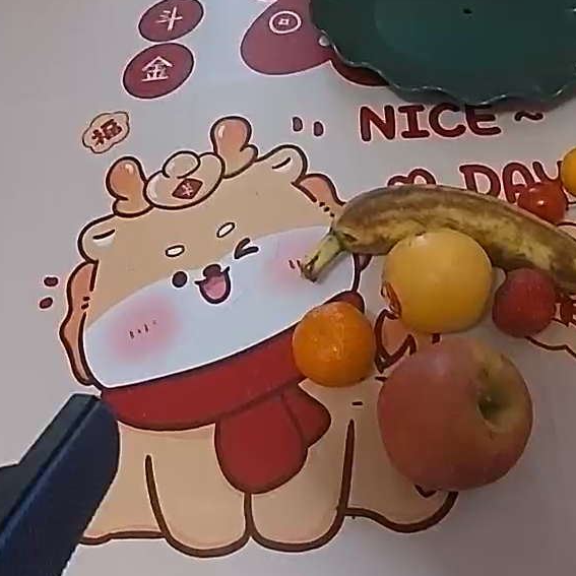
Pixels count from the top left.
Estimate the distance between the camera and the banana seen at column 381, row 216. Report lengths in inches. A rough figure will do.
It's about 13 inches away.
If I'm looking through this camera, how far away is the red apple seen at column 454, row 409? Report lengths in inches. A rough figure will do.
It's about 10 inches away.
